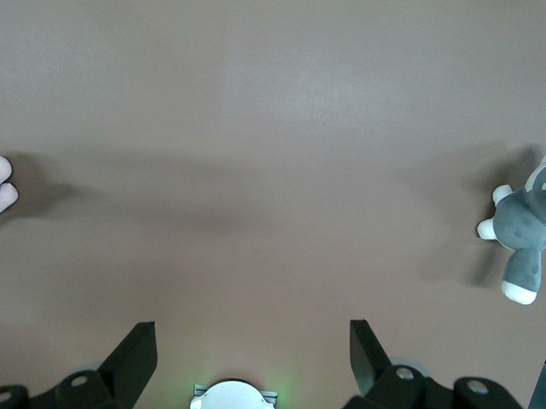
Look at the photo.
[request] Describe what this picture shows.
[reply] A blue-grey soft toy with white paws lies at the right edge of a beige surface, with two rounded white ends poking in at the left and black gripper fingers along the bottom.
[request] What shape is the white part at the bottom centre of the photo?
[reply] It has a rounded, dome-like shape.
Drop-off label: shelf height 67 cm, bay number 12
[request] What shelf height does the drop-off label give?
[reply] The label gives a shelf height of 67 cm.
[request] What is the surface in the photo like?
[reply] It is a plain, smooth, beige surface with a slight sheen.
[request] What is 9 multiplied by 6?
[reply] Fifty-four
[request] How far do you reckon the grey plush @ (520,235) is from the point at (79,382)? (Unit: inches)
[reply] 26.7 inches
